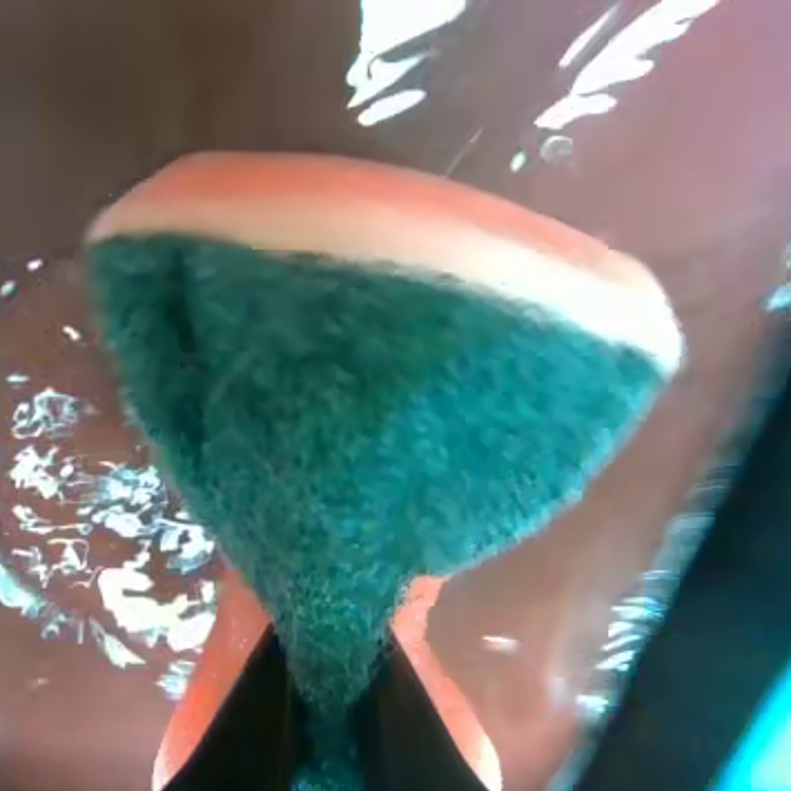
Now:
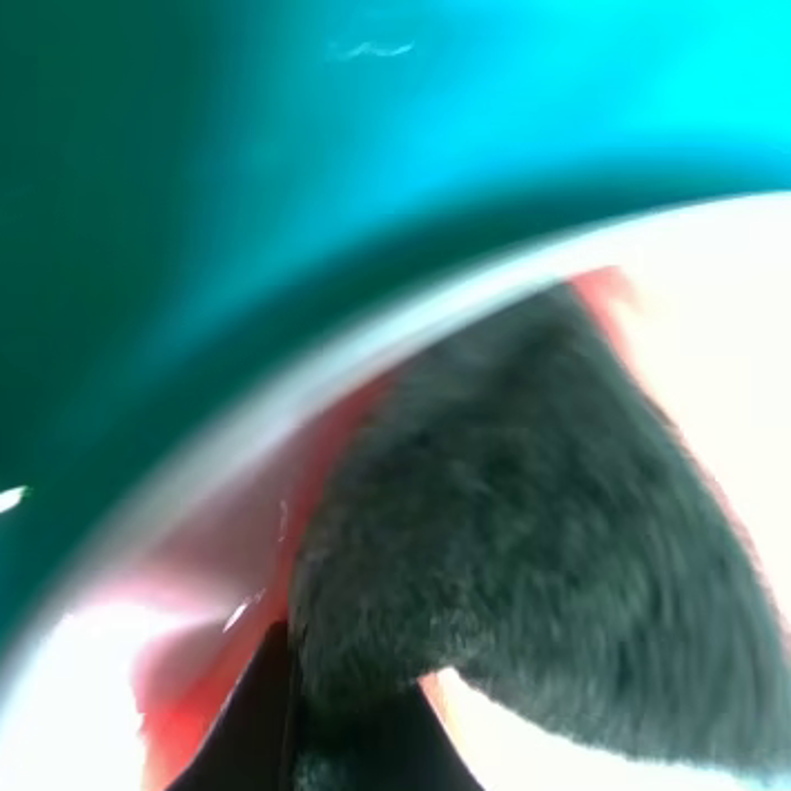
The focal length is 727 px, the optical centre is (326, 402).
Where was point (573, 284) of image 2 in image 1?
out of view
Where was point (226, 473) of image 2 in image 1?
out of view
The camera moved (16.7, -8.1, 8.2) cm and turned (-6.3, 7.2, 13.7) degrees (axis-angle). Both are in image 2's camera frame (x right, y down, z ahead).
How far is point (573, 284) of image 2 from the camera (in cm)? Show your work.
Same point in image 1: out of view, so can't triangulate
Estimated depth ≈ 9.7 cm
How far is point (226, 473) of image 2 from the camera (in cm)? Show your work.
Same point in image 1: out of view, so can't triangulate
Estimated depth ≈ 9.5 cm
